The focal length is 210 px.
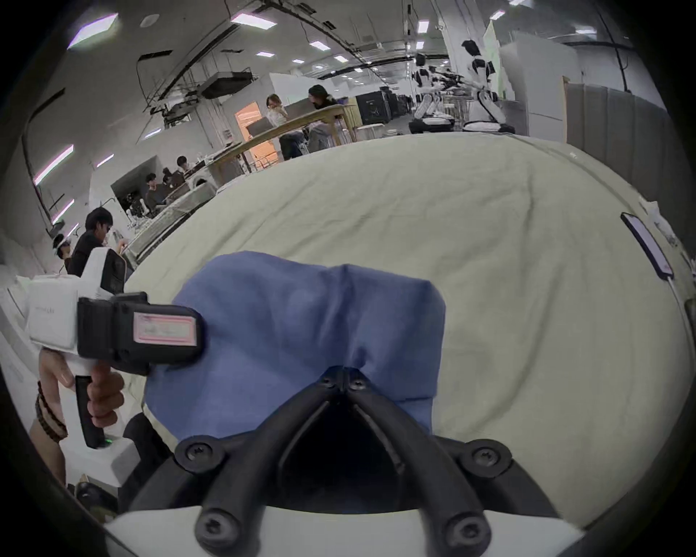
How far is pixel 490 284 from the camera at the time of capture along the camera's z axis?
0.480 feet

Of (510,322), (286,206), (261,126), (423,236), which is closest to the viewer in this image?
(510,322)

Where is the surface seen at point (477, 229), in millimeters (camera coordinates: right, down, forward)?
(146, -56, 199)

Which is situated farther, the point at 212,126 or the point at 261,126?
the point at 212,126

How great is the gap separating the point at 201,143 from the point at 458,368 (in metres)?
8.463

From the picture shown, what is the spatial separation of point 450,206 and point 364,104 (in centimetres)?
822.8

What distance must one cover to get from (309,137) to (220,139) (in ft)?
19.004

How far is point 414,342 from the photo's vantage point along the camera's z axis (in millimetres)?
113

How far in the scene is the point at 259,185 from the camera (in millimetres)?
706

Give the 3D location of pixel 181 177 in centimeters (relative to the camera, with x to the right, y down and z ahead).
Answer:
(-239.8, -145.9, 209.3)

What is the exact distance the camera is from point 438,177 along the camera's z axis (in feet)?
1.064

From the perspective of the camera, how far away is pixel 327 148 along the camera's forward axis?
217.2 centimetres

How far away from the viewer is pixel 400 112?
233.72 inches

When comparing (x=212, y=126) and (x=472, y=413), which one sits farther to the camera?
(x=212, y=126)

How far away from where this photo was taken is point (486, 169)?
0.317 m

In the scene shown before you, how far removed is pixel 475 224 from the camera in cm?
20.6

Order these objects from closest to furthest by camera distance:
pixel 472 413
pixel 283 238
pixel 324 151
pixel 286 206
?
pixel 472 413
pixel 283 238
pixel 286 206
pixel 324 151

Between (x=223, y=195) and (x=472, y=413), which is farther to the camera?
(x=223, y=195)

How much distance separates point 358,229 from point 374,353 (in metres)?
0.179

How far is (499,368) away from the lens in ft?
0.332

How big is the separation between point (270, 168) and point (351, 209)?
3.127 ft

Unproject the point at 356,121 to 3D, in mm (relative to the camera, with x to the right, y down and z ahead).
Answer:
(304, -5809, 6176)

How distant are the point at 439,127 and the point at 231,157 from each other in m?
3.012
